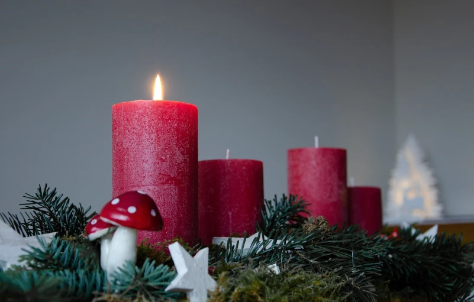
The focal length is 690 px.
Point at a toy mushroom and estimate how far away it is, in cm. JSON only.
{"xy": [128, 225], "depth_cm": 44.9}
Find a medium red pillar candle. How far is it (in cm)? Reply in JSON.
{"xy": [159, 161], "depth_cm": 57.6}
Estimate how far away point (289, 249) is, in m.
0.56
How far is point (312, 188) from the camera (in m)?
0.86
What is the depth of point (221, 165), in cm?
69.9
